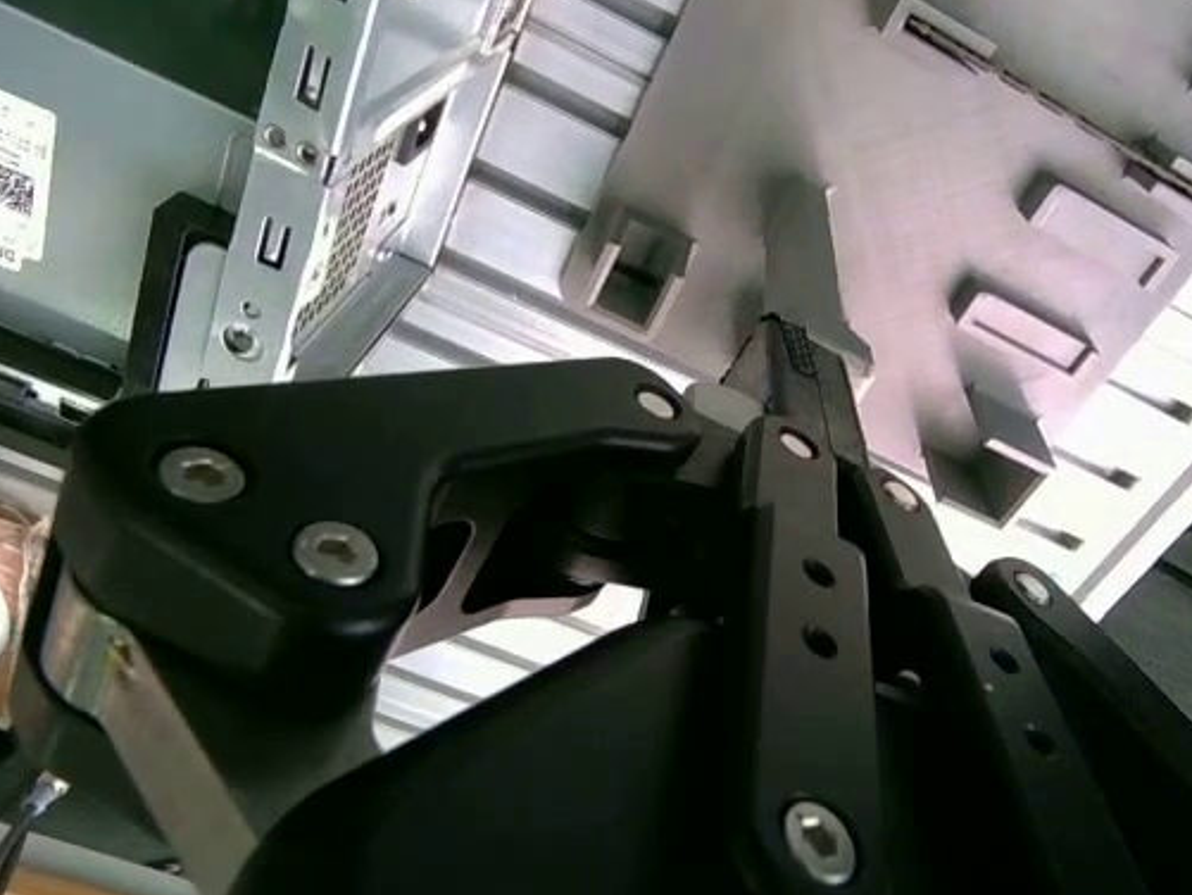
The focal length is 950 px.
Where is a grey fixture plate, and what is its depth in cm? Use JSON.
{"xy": [779, 86], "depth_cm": 33.6}
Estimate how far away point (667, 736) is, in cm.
7.8
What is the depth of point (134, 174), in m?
0.205
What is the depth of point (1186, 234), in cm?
35.5
